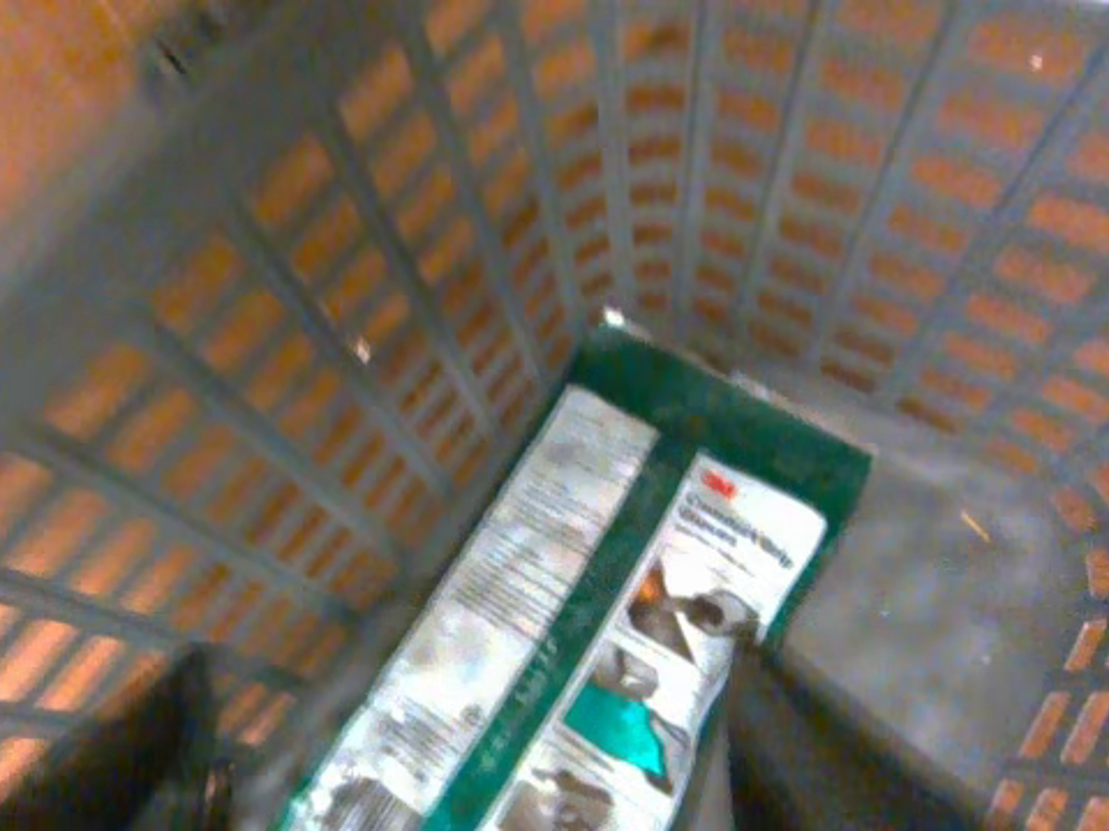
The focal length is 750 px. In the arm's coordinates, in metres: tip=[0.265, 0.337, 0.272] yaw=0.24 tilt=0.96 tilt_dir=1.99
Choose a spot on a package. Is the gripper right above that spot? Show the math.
Package: pixel (643, 552)
Where the gripper would land: (594, 767)
Error right in the picture ≈ 0.028 m
Error up in the picture ≈ 0.086 m
Picture right, in the arm's axes = (cos(yaw), sin(yaw)) = (cos(0.24), sin(0.24)) = (0.971, 0.238)
Picture up, in the arm's axes = (-sin(yaw), cos(yaw)) = (-0.238, 0.971)
Move = error right × picture right + error up × picture up = 0.028 × (0.971, 0.238) + 0.086 × (-0.238, 0.971) = (0.007, 0.090) m
Target = tip + move = (0.265, 0.337) + (0.007, 0.090) = (0.272, 0.427) m
Distance to move = √(0.007² + 0.090²) = 0.090 m
Lined up (within 0.02 m)? 0.090 ≥ 0.02, so no
